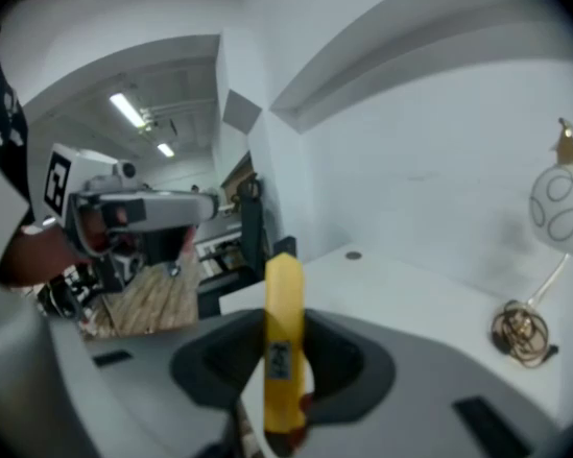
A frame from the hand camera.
(1) Of the utility knife at (281, 337) and point (225, 106), which is a longer way from the camera?
Solution: Point (225, 106), I'd say.
(2) depth from camera for point (311, 284)
Solution: I'd estimate 0.51 meters.
(3) In this photo, does point (204, 160) lie less than 14 meters from the point the shot was taken from?
Solution: Yes.
(4) Give me the direct distance from point (208, 114) to the utility knife at (281, 337).
Solution: About 5.00 meters, straight-line.
(5) At what distance from the camera does point (208, 114) appear?
Solution: It's roughly 3.40 meters from the lens.
(6) How far away from the viewer does point (326, 207) sit?
Solution: The camera is 0.83 meters from point (326, 207).
(7) How far away from the viewer does point (172, 107) sit?
Solution: 2.12 meters from the camera.
